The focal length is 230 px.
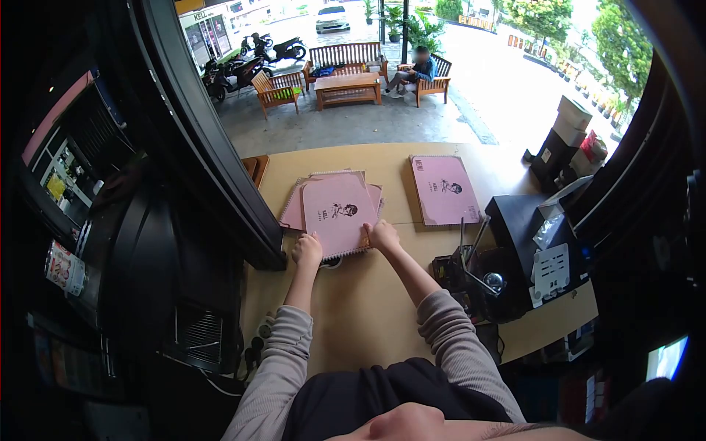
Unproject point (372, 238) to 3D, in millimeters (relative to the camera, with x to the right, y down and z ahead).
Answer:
(37, 27, 581)

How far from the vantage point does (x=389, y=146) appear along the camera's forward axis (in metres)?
0.89

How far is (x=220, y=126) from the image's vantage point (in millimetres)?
343

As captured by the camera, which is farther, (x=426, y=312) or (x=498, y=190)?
(x=498, y=190)

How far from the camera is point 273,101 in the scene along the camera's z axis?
3082mm

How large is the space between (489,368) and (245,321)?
1.963 ft

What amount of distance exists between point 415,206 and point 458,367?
0.53m

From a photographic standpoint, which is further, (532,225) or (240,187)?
(532,225)

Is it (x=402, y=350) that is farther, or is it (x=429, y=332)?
(x=402, y=350)

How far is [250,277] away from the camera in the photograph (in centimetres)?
62.7

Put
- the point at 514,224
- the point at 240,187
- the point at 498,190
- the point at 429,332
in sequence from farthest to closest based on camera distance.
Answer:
the point at 498,190
the point at 514,224
the point at 240,187
the point at 429,332

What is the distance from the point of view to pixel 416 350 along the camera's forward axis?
51.0 cm

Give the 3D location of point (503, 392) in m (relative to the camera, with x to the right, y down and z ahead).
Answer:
(0.195, 0.221, 0.192)

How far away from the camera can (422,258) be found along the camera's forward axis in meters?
0.63

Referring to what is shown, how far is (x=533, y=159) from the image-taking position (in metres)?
0.80

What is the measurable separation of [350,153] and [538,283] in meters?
0.82

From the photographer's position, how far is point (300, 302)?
0.48 m

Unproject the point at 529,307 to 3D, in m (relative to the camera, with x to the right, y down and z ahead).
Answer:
(0.467, 0.217, 0.454)

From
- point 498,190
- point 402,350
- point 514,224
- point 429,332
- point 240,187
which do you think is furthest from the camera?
point 498,190

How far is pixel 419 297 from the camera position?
17.63 inches

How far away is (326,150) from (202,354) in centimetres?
86.1

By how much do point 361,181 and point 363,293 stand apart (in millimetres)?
358

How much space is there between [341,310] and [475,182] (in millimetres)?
668
